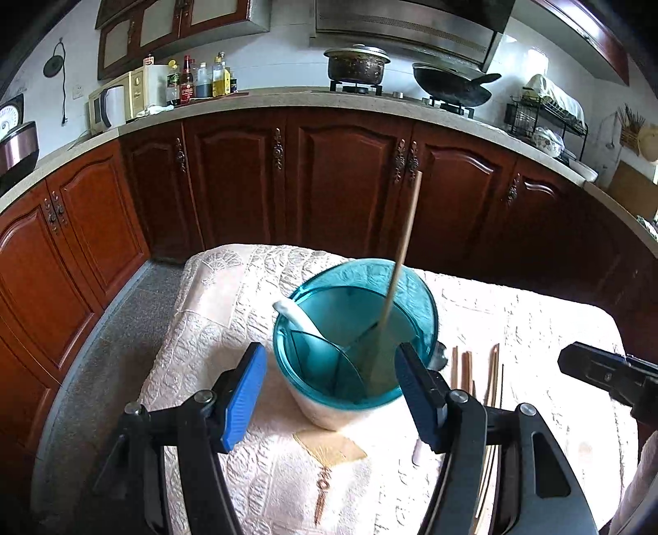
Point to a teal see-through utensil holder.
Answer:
(415, 288)

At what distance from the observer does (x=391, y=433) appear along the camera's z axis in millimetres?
229

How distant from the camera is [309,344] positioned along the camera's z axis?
208 mm

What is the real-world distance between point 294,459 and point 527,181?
1.052m

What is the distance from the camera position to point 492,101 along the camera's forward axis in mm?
874

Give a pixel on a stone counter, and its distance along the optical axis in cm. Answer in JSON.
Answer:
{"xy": [288, 103], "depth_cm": 62.9}

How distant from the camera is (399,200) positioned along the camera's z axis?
0.827 m

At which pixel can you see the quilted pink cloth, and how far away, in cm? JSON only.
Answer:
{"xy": [230, 288], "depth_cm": 32.2}

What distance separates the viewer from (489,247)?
881 mm

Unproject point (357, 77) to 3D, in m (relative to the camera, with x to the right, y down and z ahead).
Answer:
(0.106, -0.754, 0.696)

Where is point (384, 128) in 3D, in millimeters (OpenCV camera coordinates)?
(174, -480, 666)

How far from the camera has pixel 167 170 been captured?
2.667ft

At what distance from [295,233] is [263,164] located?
0.302 metres

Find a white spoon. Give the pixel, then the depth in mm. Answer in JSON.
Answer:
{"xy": [292, 317], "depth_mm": 182}

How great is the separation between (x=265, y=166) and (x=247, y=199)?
0.155 m

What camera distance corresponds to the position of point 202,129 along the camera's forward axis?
70.5 centimetres

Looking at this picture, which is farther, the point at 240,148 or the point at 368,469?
the point at 240,148

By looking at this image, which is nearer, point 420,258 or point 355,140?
point 355,140

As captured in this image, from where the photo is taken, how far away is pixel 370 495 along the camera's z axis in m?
0.176

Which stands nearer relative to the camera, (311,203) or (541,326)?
(541,326)

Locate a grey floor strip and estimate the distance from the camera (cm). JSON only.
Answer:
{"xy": [123, 329], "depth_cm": 86.2}

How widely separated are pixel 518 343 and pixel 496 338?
0.045 m
